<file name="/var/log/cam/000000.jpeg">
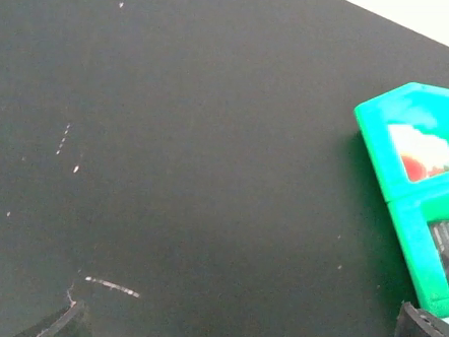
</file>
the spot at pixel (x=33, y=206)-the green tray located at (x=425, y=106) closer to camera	The spot at pixel (x=33, y=206)
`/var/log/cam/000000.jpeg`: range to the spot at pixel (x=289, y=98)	0.467 meters
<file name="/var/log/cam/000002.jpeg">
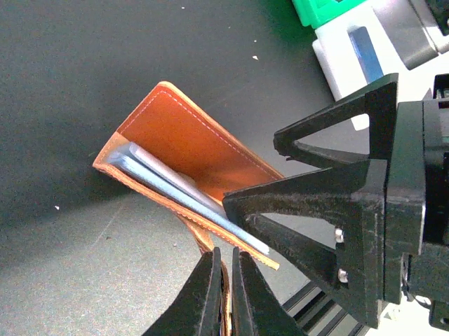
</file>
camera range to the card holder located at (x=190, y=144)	0.146 meters
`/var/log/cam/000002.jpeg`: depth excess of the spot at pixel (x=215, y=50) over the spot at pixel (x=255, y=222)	0.102 meters
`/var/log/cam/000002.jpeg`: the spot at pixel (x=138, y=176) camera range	0.120 meters
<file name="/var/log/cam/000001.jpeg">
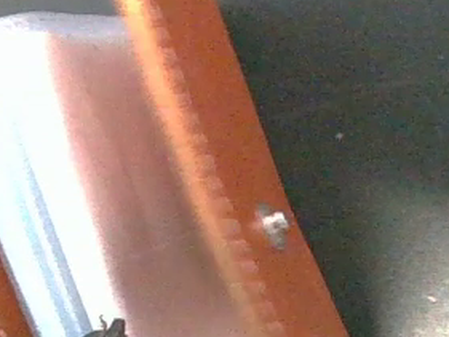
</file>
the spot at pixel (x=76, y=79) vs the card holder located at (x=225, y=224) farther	The spot at pixel (x=76, y=79)
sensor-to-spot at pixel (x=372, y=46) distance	0.142 meters
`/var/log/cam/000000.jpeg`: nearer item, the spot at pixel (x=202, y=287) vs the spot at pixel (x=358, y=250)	The spot at pixel (x=202, y=287)
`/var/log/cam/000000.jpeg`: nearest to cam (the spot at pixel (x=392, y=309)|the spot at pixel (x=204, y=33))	The spot at pixel (x=392, y=309)
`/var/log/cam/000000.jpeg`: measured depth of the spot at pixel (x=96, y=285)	0.295 meters
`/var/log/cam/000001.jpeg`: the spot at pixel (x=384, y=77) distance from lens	0.142 meters
